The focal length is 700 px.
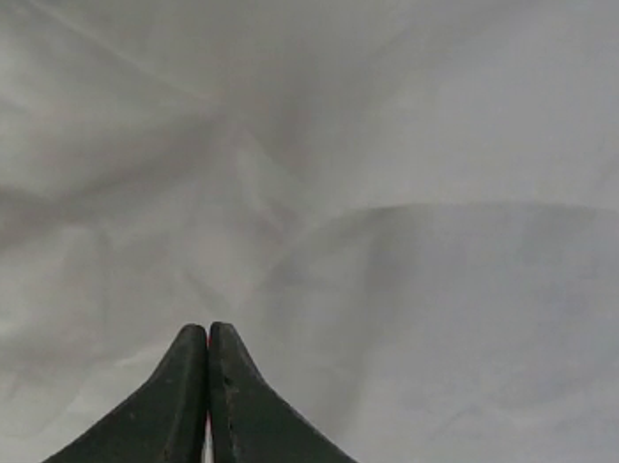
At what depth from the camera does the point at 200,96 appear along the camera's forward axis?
7.76 inches

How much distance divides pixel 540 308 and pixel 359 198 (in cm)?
5.7

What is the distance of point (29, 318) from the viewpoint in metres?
0.219

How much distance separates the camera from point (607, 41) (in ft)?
0.597

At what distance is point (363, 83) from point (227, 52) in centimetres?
3.9

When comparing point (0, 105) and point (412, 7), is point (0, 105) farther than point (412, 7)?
Yes

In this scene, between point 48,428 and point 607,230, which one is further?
point 48,428

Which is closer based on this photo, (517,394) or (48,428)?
(517,394)

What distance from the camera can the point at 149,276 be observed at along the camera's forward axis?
21.1 cm

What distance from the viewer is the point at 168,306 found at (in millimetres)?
211

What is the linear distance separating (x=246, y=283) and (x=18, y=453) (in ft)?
0.343

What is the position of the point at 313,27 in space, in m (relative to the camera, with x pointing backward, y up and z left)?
(-0.189, 0.055, -0.001)

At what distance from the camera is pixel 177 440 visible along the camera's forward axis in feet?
0.272

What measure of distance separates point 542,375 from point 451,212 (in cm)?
5.2

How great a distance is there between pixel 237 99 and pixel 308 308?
63mm

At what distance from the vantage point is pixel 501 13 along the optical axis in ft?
0.600

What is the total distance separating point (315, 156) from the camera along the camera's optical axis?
19.5 cm

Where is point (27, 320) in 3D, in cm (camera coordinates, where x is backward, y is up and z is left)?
(-21.9, -2.9, 9.3)

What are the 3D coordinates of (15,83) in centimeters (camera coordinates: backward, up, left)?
(-20.5, 4.6, 9.1)

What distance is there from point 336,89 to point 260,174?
1.25 inches

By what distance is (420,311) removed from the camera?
0.650ft
